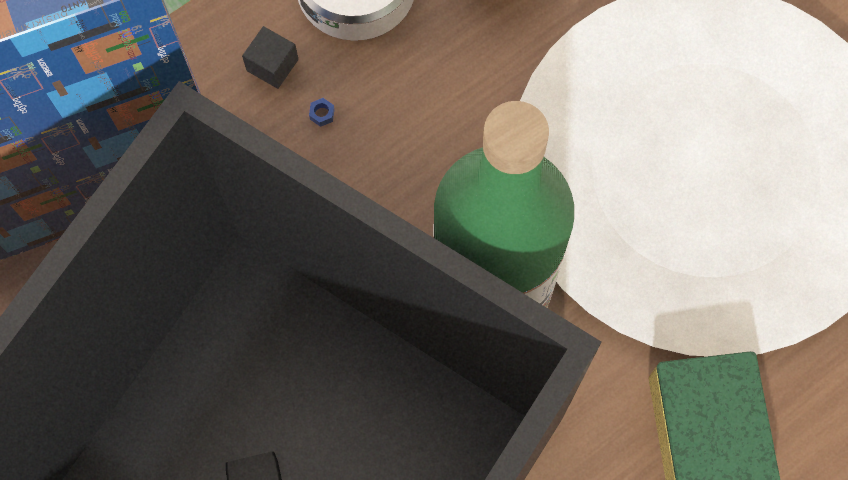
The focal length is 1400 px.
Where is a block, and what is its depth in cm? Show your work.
Location: (270, 57)
Edge pixels: (251, 44), (290, 70)
Apparent size = sqrt((290 - 251)^2 + (70 - 44)^2) = 47 px
Physical size ≈ 3.2 cm
Depth = focal length * physical size / apparent size = 1400 * 3.2 / 47 = 95.3 cm
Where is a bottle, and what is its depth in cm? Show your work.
Location: (509, 203)
Edge pixels: (461, 158), (572, 226)
Apparent size = sqrt((572 - 461)^2 + (226 - 158)^2) = 130 px
Physical size ≈ 7.0 cm
Depth = focal length * physical size / apparent size = 1400 * 7.0 / 130 = 75.4 cm
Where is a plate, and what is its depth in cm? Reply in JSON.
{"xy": [702, 170], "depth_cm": 95.3}
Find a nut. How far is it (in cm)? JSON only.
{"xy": [318, 105], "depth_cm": 96.7}
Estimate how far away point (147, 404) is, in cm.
90.8
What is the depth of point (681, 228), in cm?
94.1
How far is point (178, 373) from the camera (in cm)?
91.4
